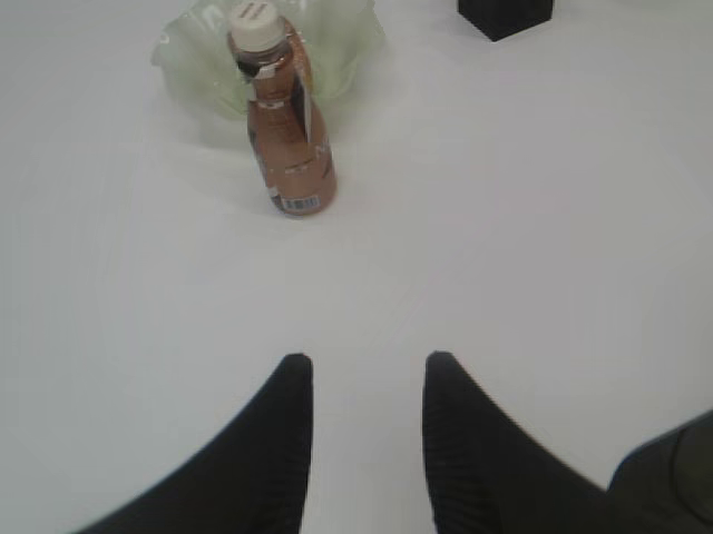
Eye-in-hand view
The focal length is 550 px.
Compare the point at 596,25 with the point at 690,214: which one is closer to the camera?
The point at 690,214 is in front.
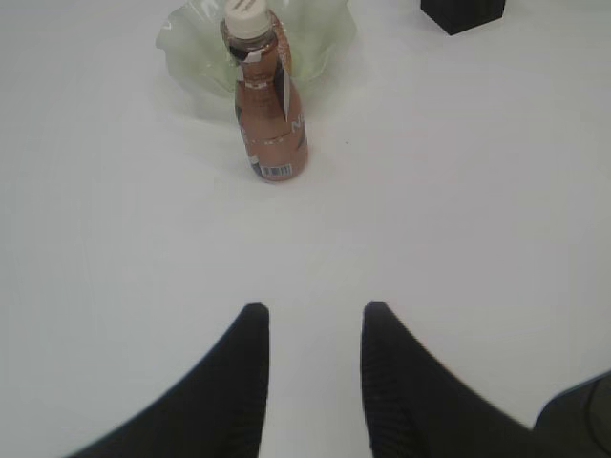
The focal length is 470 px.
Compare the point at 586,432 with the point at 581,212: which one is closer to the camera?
The point at 586,432 is in front.
